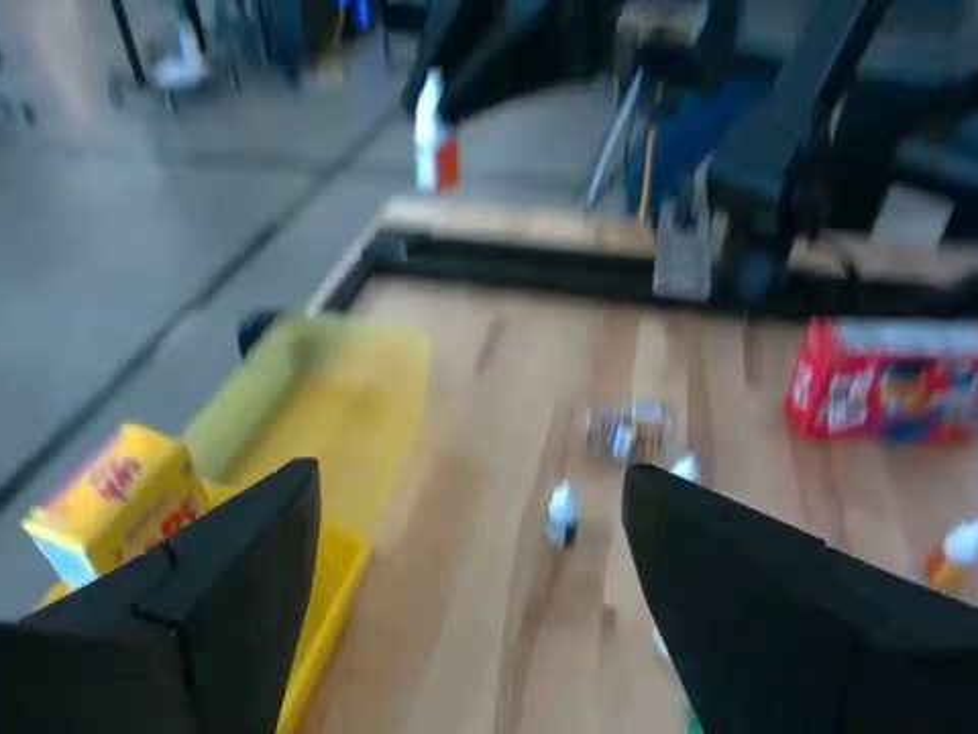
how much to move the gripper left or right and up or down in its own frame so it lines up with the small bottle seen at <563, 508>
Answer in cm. right by 8.1 cm; down by 16.2 cm
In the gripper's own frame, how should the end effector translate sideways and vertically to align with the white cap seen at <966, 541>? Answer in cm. right by 29.6 cm; down by 15.6 cm
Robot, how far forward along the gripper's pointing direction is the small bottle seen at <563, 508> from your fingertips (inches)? 10.1 in
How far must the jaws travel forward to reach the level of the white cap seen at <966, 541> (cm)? 21.3 cm
